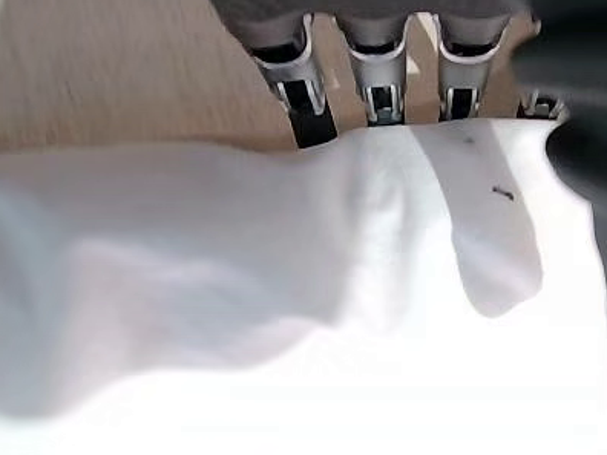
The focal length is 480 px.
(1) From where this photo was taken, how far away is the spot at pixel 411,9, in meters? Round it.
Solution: Looks like 0.08 meters.
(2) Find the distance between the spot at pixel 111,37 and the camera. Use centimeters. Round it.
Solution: It's about 22 centimeters away.
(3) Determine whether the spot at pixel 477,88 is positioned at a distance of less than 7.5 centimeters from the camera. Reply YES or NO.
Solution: NO
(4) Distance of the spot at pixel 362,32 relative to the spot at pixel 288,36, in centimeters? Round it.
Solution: approx 2 centimeters
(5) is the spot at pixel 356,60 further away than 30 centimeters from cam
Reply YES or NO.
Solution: NO
